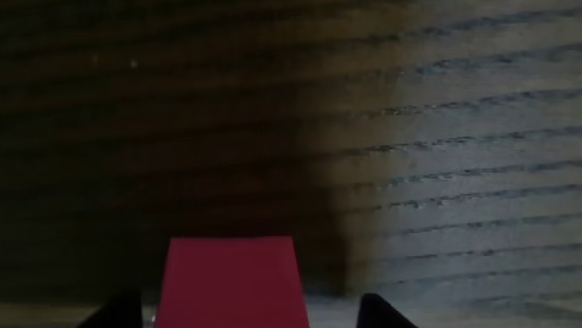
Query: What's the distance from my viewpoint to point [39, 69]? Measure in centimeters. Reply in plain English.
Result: It's 7.7cm away.
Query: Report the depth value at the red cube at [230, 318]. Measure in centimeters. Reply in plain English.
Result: I'd say 7.6cm.
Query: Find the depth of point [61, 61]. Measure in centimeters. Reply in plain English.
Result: Approximately 7.7cm.
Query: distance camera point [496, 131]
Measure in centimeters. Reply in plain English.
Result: Its depth is about 9.4cm.
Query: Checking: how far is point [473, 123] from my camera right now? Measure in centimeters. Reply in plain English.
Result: That's 9.3cm.
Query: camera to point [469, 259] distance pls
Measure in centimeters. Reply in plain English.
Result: Approximately 10.7cm.
